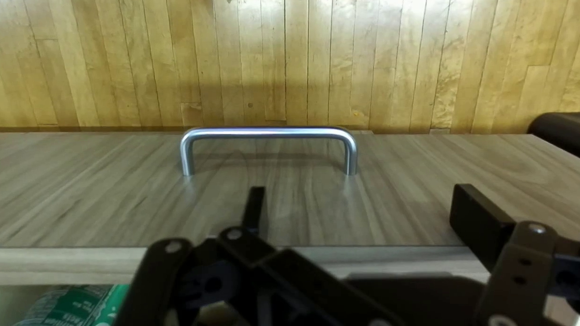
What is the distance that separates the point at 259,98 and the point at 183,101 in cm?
20.6

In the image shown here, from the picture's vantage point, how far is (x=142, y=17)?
862 mm

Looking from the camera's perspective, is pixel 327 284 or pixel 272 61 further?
pixel 272 61

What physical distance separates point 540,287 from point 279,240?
11.2 cm

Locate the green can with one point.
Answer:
(67, 311)

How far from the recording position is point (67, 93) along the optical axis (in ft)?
3.070

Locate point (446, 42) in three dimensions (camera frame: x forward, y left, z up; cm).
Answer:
(87.4, -39.6, 30.6)

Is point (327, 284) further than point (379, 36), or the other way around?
point (379, 36)

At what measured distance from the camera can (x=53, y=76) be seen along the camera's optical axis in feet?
3.013

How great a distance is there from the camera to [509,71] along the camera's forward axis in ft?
2.943

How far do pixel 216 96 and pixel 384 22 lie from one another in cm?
47.2

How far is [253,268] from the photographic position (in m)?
0.096

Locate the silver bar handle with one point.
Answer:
(268, 132)

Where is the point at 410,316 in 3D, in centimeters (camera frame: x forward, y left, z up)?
(8.3, -2.9, -3.7)

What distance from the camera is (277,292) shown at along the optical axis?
0.090 metres

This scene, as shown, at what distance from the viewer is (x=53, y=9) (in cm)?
85.4

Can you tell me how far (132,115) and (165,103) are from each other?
0.101 meters

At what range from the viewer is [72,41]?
0.884 metres
